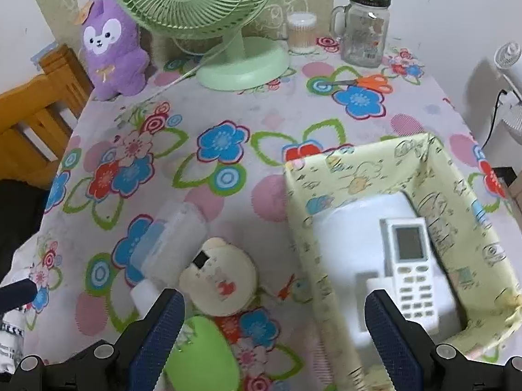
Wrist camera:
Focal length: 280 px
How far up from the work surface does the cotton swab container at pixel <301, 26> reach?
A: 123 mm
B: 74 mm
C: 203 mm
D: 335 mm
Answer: B
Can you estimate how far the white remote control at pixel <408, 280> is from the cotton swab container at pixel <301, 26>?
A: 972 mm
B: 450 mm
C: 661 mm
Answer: B
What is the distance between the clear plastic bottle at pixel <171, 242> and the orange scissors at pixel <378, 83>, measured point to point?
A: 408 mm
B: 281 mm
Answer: A
